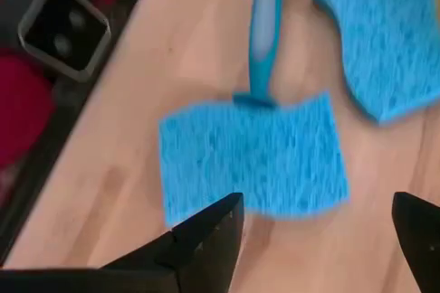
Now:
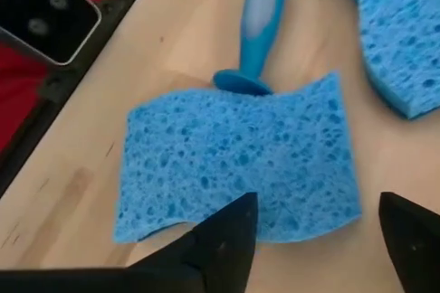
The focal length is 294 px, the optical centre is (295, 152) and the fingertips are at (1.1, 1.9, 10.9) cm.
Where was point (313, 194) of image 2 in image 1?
[316, 184]
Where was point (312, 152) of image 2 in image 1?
[314, 152]
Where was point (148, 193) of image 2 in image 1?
[189, 187]
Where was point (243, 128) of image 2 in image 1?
[259, 135]
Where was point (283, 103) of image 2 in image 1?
[289, 115]
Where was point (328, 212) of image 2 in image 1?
[327, 196]
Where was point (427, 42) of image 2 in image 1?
[392, 69]
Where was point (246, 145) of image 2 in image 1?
[263, 148]
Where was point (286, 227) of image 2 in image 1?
[299, 207]
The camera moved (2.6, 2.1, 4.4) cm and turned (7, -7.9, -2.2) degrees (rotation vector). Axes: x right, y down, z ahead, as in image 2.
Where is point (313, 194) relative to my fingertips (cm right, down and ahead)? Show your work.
Same point in image 1: (316, 184)
Lens distortion: small
Corrected for the turn = (316, 184) rotated by (-7, 7.9, 2.2) degrees = (356, 224)
Shift in x = 356 − 313 = 43 px
Pixels from centre = 356 − 295 = 61 px
Depth = (focal length × move right − pixels from centre × move ahead) ÷ shift = (294 × 2.6 − 61 × 4.4) ÷ 43 = (764.4 − 268.4) ÷ 43 = 496 ÷ 43 = 11.5 cm
Right of the camera = (x − centre x) × depth ÷ focal length = (313 − 295) × 11.5 ÷ 294 = 0.7 cm
Down from the camera = (y − centre y) × depth ÷ focal length = (194 − 152) × 11.5 ÷ 294 = 1.6 cm
Offset = (right, down, depth) − fingertips = (0.7, 1.6, 11.5) − (1.1, 1.9, 10.9) = (-0.4, -0.3, 0.6) cm
Between the fingers? maybe
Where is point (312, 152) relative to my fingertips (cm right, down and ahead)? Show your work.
Same point in image 1: (314, 152)
Lens distortion: small
Corrected for the turn = (314, 152) rotated by (-7, 7.9, 2.2) degrees = (355, 190)
Shift in x = 355 − 312 = 43 px
Pixels from centre = 355 − 295 = 60 px
Depth = (focal length × move right − pixels from centre × move ahead) ÷ shift = (294 × 2.6 − 60 × 4.4) ÷ 43 = (764.4 − 264) ÷ 43 = 500.4 ÷ 43 = 11.6 cm
Right of the camera = (x − centre x) × depth ÷ focal length = (312 − 295) × 11.6 ÷ 294 = 0.7 cm
Down from the camera = (y − centre y) × depth ÷ focal length = (152 − 152) × 11.6 ÷ 294 = 0.0 cm
Offset = (right, down, depth) − fingertips = (0.7, 0.0, 11.6) − (1.1, 1.9, 10.9) = (-0.4, -1.9, 0.7) cm
Between the fingers? maybe
